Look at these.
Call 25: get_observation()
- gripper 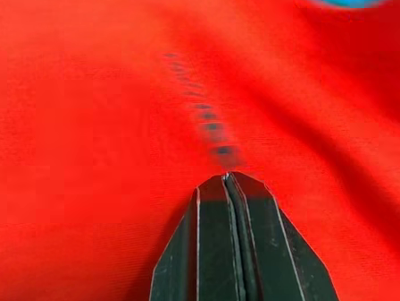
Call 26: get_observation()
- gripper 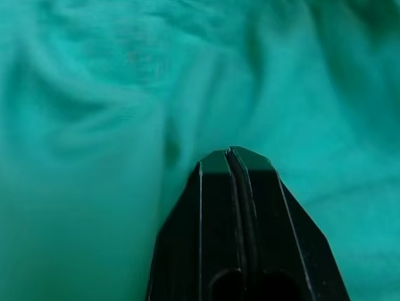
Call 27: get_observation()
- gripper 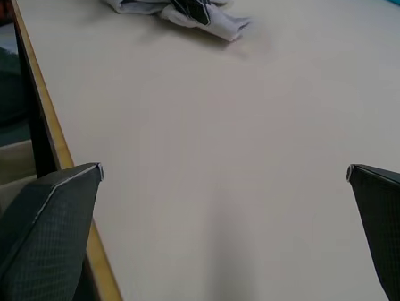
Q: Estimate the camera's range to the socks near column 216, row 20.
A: approx. 32 cm
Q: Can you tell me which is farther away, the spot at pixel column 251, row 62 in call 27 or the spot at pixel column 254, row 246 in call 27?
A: the spot at pixel column 251, row 62 in call 27
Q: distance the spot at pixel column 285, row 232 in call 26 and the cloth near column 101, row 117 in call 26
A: approx. 5 cm
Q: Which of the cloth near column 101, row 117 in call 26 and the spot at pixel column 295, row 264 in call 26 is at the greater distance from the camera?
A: the cloth near column 101, row 117 in call 26
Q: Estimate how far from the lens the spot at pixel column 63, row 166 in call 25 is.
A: approx. 10 cm
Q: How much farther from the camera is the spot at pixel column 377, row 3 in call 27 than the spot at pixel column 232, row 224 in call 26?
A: 56 cm
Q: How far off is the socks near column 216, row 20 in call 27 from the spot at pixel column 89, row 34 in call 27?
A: approx. 11 cm
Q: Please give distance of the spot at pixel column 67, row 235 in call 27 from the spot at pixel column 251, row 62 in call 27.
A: approx. 26 cm
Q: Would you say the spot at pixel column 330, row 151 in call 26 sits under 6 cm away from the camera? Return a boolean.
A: false
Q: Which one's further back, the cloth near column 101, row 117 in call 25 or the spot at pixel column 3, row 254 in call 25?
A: the cloth near column 101, row 117 in call 25
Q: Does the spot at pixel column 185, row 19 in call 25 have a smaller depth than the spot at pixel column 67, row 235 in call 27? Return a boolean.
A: false
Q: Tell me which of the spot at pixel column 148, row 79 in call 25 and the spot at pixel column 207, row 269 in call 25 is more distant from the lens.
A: the spot at pixel column 148, row 79 in call 25
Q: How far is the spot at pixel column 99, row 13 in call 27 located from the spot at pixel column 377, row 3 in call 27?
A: approx. 52 cm
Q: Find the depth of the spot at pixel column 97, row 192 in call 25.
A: approx. 10 cm
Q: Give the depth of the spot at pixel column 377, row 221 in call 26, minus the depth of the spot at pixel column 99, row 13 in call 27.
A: -25 cm
